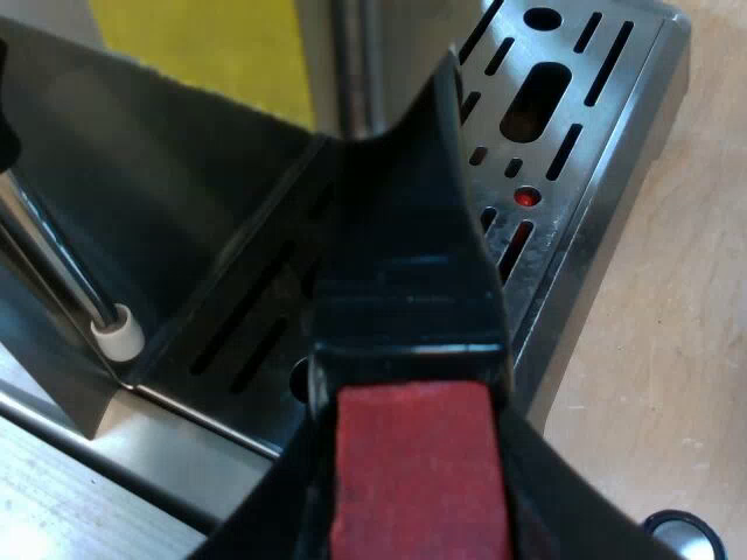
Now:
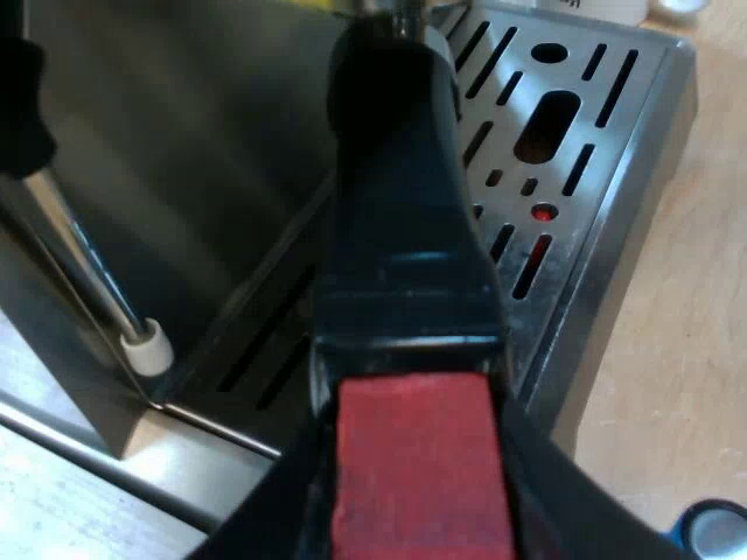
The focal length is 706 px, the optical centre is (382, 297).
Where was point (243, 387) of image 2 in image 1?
[216, 370]
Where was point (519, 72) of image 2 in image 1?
[511, 39]
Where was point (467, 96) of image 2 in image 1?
[456, 62]
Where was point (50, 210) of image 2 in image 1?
[17, 208]
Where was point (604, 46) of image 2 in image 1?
[599, 15]
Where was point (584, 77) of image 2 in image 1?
[576, 49]
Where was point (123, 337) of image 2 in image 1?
[93, 325]
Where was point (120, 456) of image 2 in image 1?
[91, 436]
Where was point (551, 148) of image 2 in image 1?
[538, 127]
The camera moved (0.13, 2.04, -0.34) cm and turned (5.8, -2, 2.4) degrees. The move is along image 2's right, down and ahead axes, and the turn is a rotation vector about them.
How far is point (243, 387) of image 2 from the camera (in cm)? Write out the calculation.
Match in image 1: (216, 370)
Lens distortion: small
Without the rotation = (216, 370) rotated by (-5.8, 2, -2.4) degrees = (244, 449)
Disparity in y = 449 - 387 = 62 px
Pixels from centre = 449 - 297 = 152 px
Depth = (focal length * move down - pixels from centre * move ahead) / disparity = (706 * 2.04 - 152 * (-0.34)) / 62 = (1440.24 - (-51.68)) / 62 = 1491.92 / 62 = 24.1 cm
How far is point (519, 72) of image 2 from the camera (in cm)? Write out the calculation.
Match in image 1: (511, 39)
Lens distortion: small
Without the rotation = (511, 39) rotated by (-5.8, 2, -2.4) degrees = (523, 110)
Disparity in y = 110 - 72 = 38 px
Pixels from centre = 110 - 297 = -187 px
Depth = (focal length * move down - pixels from centre * move ahead) / disparity = (706 * 2.04 - (-187) * (-0.34)) / 38 = (1440.24 - 63.58) / 38 = 1376.66 / 38 = 36.2 cm
